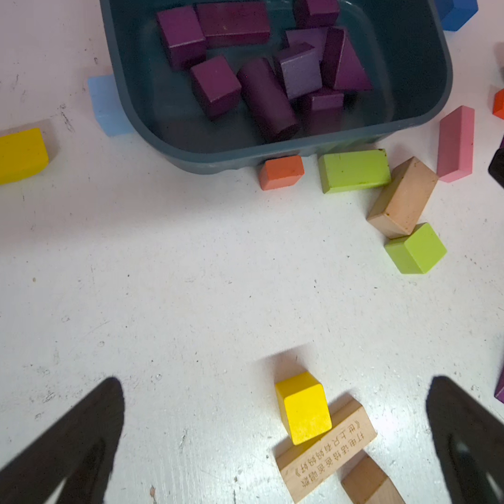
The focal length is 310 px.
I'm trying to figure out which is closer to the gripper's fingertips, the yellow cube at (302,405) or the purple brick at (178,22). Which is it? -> the yellow cube
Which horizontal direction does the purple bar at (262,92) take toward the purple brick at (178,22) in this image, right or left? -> left
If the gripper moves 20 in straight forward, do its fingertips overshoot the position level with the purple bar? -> yep
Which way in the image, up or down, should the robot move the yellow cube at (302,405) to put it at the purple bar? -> up
